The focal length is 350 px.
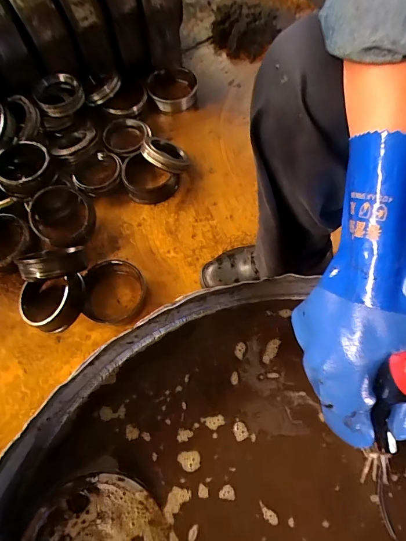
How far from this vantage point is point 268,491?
1.038 ft

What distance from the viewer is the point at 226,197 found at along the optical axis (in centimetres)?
74.4

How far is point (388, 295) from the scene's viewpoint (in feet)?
0.721

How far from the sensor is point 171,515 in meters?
0.311

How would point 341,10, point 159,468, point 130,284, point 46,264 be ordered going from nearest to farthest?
point 341,10
point 159,468
point 46,264
point 130,284

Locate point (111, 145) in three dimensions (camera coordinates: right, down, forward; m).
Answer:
(-0.209, -0.286, 0.812)

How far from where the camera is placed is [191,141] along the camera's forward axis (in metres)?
0.791

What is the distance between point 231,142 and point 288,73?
0.513 meters

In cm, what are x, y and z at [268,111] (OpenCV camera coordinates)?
(5.8, -14.1, 31.4)

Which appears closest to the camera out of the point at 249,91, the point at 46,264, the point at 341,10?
the point at 341,10

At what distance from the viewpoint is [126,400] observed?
0.352 meters

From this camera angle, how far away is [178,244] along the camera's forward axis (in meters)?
0.728

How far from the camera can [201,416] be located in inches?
13.48

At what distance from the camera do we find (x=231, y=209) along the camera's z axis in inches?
28.90

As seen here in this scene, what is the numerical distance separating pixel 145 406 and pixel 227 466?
0.094 meters

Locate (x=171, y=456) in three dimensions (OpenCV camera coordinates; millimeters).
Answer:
(-29, 174, 330)

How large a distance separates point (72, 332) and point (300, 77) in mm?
579

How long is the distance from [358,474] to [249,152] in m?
0.633

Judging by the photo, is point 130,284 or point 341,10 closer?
point 341,10

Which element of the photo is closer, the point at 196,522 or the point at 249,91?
the point at 196,522

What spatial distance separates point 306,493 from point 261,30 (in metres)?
0.829

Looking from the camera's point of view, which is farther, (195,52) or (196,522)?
(195,52)

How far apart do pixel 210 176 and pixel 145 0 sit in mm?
351
